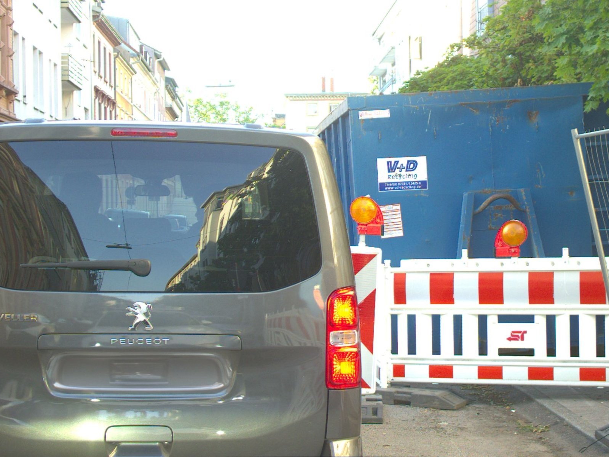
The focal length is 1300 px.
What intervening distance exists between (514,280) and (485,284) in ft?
0.80

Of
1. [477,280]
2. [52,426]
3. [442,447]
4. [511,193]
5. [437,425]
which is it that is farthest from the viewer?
[511,193]

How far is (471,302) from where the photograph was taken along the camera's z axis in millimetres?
10257

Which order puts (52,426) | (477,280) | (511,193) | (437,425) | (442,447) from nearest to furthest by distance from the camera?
1. (52,426)
2. (442,447)
3. (437,425)
4. (477,280)
5. (511,193)

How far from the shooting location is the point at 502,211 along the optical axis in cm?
1170

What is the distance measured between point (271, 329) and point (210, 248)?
391 mm

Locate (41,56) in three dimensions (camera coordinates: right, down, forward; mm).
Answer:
(-8517, -5527, 42366)

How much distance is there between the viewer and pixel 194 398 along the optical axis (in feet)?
16.8

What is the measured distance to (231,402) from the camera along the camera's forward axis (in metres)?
5.10

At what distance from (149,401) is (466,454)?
3.89 m

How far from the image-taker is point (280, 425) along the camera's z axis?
508cm

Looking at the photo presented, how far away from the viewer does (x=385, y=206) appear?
38.3 ft

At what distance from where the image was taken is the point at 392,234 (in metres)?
9.81

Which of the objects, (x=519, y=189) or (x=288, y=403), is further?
(x=519, y=189)

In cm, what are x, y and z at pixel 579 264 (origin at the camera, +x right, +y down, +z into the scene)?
(251, 33, 1187)

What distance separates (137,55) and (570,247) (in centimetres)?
7030

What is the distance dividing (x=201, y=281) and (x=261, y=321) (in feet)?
0.90

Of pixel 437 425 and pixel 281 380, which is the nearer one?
pixel 281 380

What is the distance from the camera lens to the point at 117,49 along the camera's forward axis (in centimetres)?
6657

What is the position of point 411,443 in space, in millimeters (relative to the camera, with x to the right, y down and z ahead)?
(709, 1418, 8661)

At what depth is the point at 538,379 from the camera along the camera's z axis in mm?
10048

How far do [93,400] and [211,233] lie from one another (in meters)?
0.78
